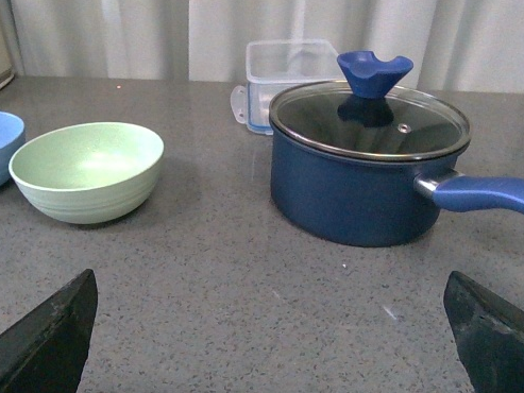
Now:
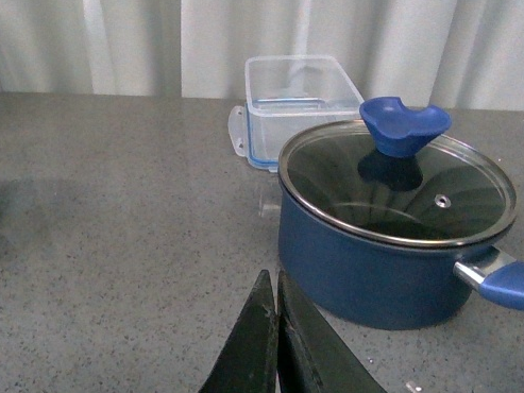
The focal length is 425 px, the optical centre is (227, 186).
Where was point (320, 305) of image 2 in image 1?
[304, 227]
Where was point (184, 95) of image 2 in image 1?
[191, 78]
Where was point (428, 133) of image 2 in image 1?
[393, 71]
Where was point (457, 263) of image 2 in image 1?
[416, 178]
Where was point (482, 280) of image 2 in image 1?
[434, 188]
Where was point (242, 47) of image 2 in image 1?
[245, 34]
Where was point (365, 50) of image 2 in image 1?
[357, 37]
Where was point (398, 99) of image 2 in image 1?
[371, 53]
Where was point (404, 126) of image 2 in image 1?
[373, 69]
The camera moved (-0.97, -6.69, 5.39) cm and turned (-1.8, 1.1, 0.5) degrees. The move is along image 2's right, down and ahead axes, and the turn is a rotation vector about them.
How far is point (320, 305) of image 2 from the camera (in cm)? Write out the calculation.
In image 1: (304, 227)
Lens distortion: small
Corrected for the turn = (304, 227) rotated by (1.8, -1.1, -0.5) degrees = (296, 213)
Disparity in y = 213 - 305 = -92 px
Pixels from centre = 213 - 186 = 27 px
Depth = (focal length × move down - pixels from centre × move ahead) / disparity = (425 × (-6.69) - 27 × 5.39) / (-92) = (-2843.25 - 145.53) / (-92) = -2988.78 / (-92) = 32.5 cm
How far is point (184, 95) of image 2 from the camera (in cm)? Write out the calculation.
In image 1: (191, 78)
Lens distortion: small
Corrected for the turn = (191, 78) rotated by (1.8, -1.1, -0.5) degrees = (181, 64)
Disparity in y = 64 - 95 = -31 px
Pixels from centre = 64 - 186 = -122 px
Depth = (focal length × move down - pixels from centre × move ahead) / disparity = (425 × (-6.69) - (-122) × 5.39) / (-31) = (-2843.25 - (-657.58)) / (-31) = -2185.67 / (-31) = 70.5 cm
